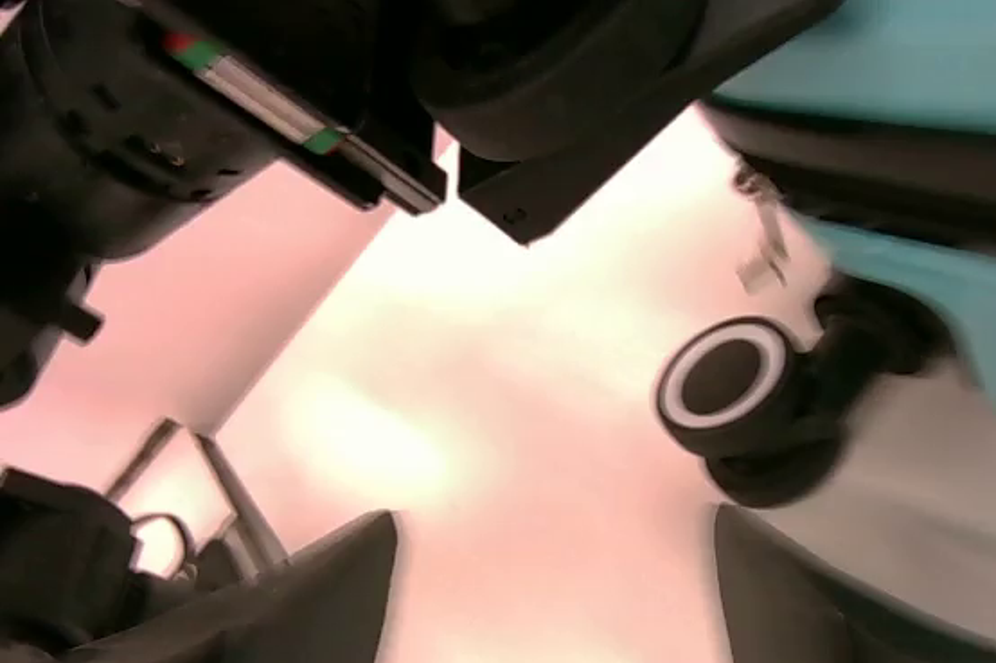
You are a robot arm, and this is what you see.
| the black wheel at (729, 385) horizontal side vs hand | right |
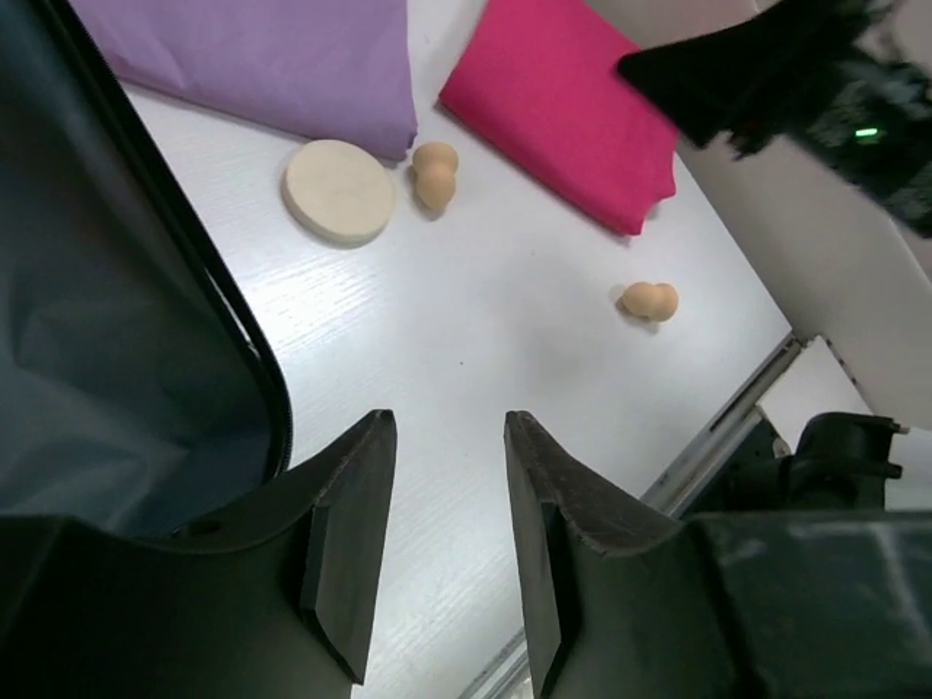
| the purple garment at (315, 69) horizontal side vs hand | left |
